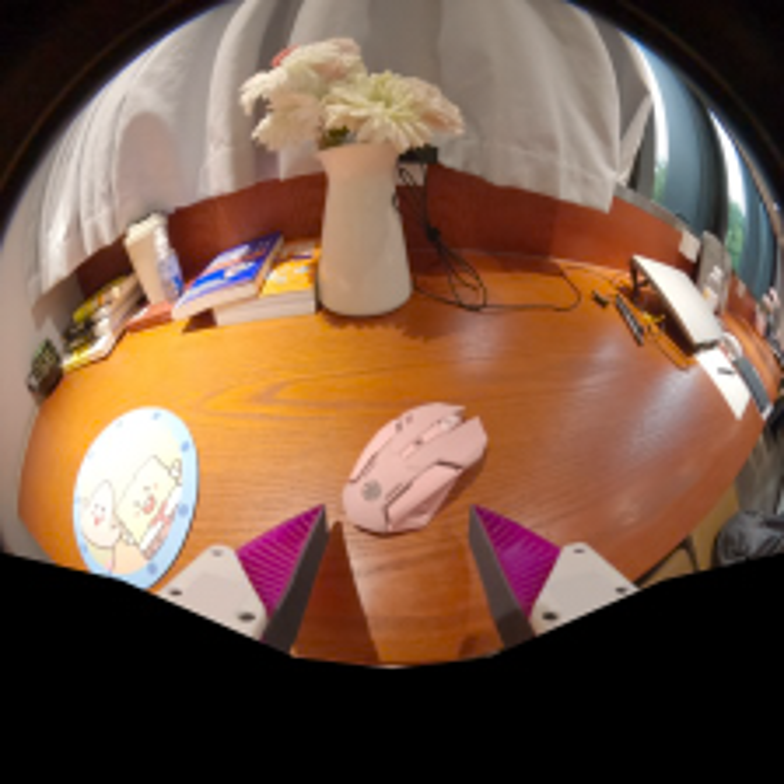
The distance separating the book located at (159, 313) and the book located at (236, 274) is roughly 7 inches.
